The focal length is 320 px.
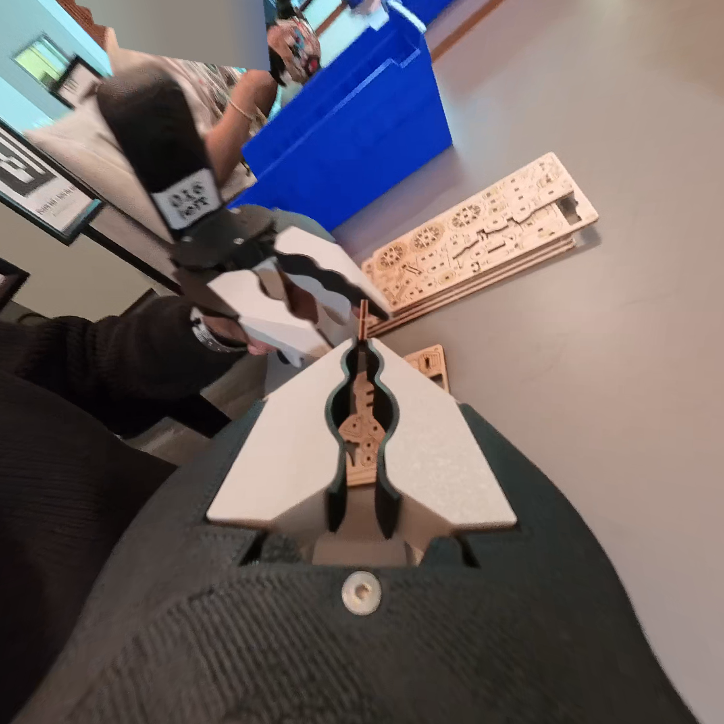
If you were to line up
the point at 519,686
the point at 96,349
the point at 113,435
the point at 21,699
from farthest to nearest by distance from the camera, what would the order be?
the point at 96,349 > the point at 113,435 > the point at 21,699 > the point at 519,686

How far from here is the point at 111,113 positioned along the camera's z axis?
0.526ft

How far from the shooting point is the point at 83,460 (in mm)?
274

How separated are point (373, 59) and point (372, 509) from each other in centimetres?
55.9

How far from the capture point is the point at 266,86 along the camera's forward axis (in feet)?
2.68

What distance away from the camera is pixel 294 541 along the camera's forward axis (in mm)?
67

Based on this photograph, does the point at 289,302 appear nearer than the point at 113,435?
Yes

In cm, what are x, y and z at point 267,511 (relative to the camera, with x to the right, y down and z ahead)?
(-1.9, 3.0, 6.5)

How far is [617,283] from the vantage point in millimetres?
189

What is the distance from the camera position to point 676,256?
17.8cm

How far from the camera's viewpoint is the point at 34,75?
311.1 centimetres

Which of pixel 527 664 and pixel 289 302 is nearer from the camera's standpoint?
pixel 527 664

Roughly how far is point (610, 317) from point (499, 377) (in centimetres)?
6.7

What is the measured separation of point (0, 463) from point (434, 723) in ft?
1.14

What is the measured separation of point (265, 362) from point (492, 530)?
1566mm

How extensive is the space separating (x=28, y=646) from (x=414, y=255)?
37.7 cm

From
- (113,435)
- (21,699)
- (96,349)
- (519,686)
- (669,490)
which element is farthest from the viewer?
(96,349)

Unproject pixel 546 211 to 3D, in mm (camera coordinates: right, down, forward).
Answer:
(132, -108, 235)

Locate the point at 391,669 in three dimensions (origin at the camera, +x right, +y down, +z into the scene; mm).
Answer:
(4, 40, 42)

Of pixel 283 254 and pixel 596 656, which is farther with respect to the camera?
pixel 283 254

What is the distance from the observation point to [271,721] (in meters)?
0.04

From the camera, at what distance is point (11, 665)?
0.19 m

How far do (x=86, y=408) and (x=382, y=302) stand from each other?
1.211 feet
